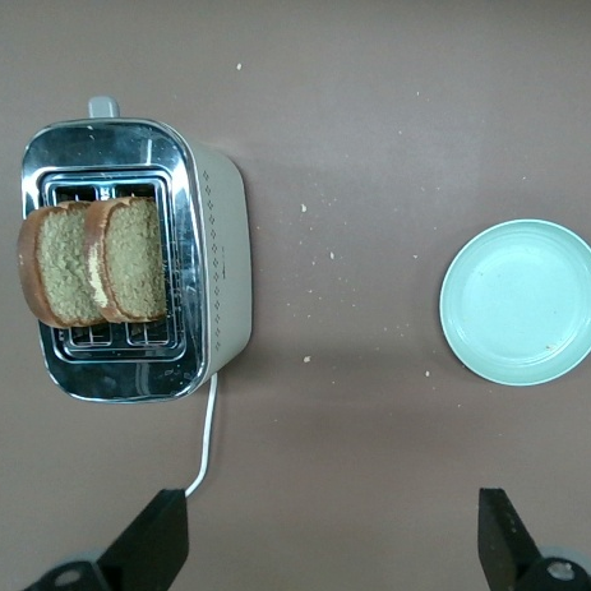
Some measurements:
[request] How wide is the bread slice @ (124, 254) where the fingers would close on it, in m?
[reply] 0.064m
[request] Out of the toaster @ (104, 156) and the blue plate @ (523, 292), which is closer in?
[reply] the toaster
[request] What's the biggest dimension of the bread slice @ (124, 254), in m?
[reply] 0.101m
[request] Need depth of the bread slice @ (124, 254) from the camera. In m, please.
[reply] 0.400m
